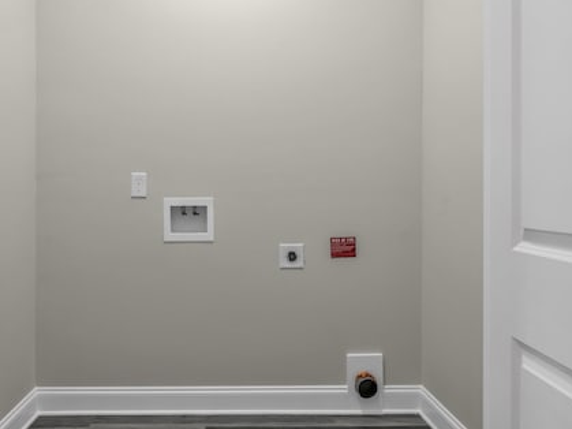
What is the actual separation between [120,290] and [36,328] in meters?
0.41

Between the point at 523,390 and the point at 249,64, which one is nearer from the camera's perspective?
the point at 523,390

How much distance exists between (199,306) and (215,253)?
0.81ft

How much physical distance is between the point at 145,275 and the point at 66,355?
0.50m

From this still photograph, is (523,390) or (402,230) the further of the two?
(402,230)

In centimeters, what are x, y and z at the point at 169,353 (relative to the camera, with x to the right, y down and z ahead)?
(-52, 62, 247)

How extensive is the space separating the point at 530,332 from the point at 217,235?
64.5 inches

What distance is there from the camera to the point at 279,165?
8.18ft

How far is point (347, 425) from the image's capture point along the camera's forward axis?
2.41m

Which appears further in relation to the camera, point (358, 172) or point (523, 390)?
point (358, 172)

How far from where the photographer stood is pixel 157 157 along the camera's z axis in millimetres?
2431

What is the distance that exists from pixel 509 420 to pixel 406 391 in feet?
5.09

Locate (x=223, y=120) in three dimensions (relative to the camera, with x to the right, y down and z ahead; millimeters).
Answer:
(-282, -419, 2459)

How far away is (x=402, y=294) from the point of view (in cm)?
257

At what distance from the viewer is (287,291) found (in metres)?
2.51

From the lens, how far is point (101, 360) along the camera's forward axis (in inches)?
96.0

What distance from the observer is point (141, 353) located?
246cm

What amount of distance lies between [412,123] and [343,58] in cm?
43

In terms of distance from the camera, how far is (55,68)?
237 cm

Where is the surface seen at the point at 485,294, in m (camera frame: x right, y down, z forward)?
(0.40, 0.16, 1.17)

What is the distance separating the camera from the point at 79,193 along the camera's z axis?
7.89ft
